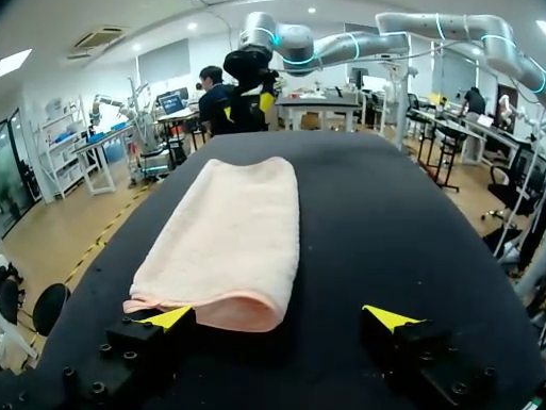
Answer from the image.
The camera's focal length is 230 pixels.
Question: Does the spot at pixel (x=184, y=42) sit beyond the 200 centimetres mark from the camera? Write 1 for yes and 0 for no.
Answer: 1

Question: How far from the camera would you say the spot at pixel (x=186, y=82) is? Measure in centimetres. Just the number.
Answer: 399.5

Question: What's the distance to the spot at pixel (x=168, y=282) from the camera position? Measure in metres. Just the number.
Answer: 0.216

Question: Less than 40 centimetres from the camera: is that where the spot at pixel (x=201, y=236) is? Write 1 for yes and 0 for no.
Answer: 1

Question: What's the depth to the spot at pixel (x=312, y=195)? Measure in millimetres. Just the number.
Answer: 411

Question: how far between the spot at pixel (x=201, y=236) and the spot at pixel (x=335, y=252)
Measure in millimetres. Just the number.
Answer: 181

